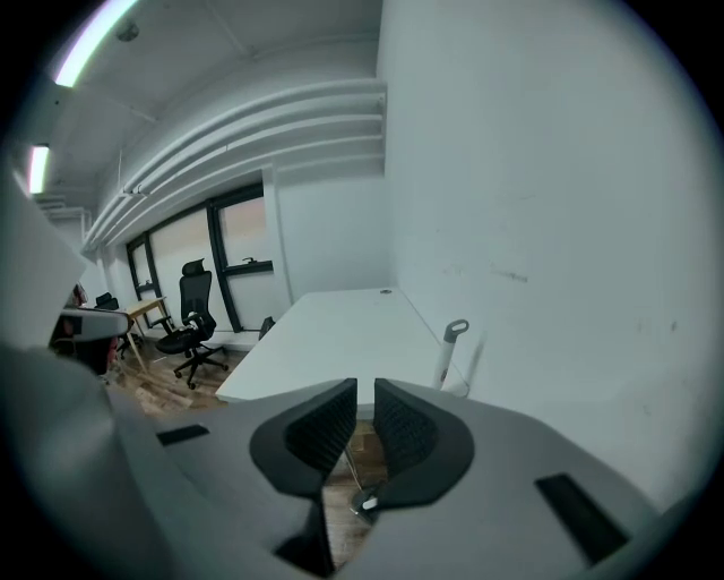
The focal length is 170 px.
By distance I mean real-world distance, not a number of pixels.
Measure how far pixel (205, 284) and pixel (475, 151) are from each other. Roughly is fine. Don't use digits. eighty-nine inches
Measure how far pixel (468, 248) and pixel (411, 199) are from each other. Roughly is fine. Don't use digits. eighteen inches
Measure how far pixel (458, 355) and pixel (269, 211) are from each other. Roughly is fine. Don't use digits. sixty-five inches
